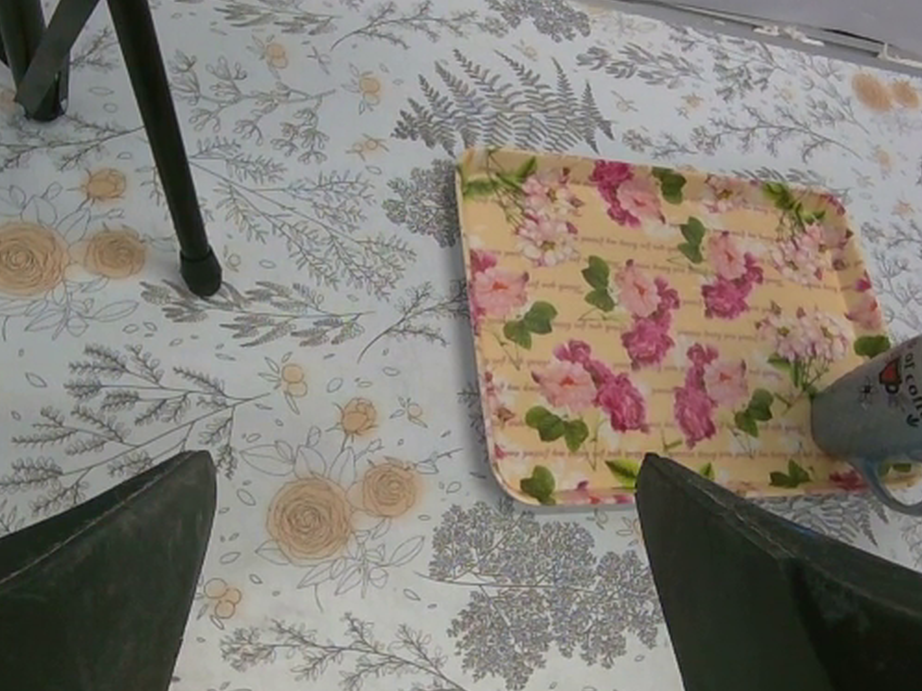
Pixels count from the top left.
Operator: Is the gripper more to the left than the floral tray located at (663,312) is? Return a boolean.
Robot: true
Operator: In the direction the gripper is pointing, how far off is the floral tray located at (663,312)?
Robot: 23.5 centimeters
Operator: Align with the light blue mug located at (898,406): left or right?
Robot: right
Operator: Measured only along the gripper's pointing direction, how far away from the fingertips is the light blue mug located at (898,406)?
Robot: 15.5 centimeters
